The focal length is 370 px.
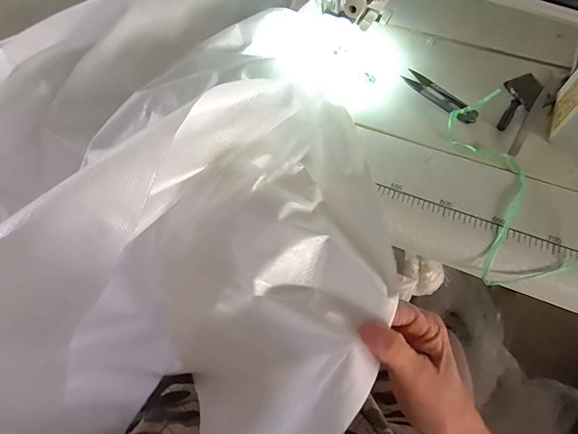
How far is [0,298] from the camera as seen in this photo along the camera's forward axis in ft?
0.93

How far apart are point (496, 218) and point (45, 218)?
38.5 cm

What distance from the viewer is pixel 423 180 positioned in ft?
1.24

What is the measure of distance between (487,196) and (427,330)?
165 mm

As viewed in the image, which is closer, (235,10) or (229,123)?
(229,123)

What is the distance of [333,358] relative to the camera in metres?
0.27

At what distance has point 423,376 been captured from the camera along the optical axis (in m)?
0.26

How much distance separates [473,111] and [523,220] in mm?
126

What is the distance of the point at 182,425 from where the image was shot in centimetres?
39.2

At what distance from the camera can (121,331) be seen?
44.5 centimetres

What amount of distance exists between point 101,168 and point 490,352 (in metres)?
0.82

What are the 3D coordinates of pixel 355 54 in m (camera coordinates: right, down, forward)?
(0.080, -0.195, 0.449)

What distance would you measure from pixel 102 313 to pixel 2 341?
0.14m

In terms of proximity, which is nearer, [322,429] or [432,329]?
[322,429]

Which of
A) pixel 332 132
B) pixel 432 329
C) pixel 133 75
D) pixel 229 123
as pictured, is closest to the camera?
pixel 432 329

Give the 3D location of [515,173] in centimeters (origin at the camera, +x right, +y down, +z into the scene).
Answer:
(22.7, -4.3, 37.4)

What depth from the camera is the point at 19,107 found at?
39.7 cm

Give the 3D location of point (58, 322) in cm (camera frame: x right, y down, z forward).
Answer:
(-19.4, 8.9, 31.5)

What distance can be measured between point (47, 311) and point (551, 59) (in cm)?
59.5

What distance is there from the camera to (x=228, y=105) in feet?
1.09

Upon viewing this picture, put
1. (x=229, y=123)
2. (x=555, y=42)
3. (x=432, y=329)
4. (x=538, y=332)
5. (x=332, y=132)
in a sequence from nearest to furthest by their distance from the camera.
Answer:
(x=432, y=329) → (x=229, y=123) → (x=332, y=132) → (x=555, y=42) → (x=538, y=332)

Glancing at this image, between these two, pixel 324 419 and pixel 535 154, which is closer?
pixel 324 419

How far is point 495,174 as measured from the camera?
37.8 centimetres
